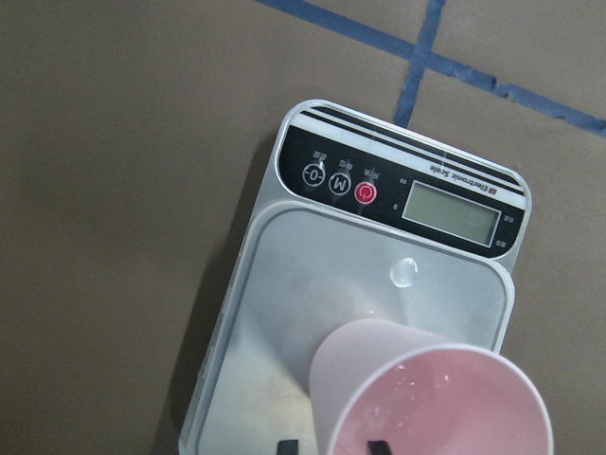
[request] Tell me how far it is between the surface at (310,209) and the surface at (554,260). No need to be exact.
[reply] 17 centimetres
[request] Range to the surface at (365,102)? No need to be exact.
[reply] 25 centimetres
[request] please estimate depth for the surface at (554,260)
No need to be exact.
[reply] 27 centimetres
